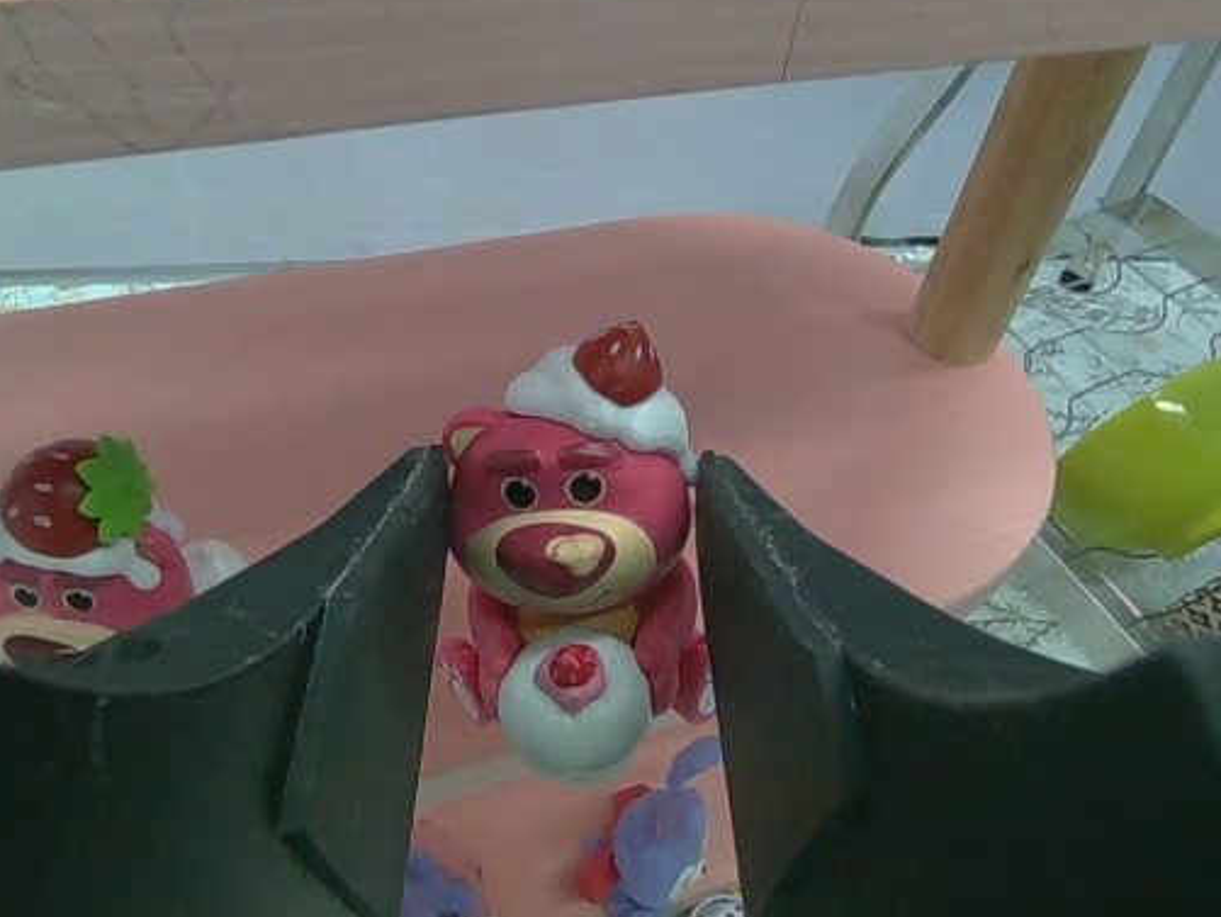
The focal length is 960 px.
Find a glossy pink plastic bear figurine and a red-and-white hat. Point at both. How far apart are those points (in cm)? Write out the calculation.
Glossy pink plastic bear figurine: at (567, 524), depth: about 13.0 cm
Red-and-white hat: at (594, 387), depth: about 13.8 cm
Difference across the image: about 1.9 cm
Depth difference = 13.8 - 13.0 = 0.8 cm
Total distance = sqrt(difference across the image^2 + depth difference^2) = sqrt(1.9^2 + 0.8^2) = 2.1 cm
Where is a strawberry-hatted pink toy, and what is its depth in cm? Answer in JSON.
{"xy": [88, 560], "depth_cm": 16.2}
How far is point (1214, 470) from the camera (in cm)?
41.7
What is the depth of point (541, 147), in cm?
64.3
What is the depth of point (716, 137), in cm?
66.7
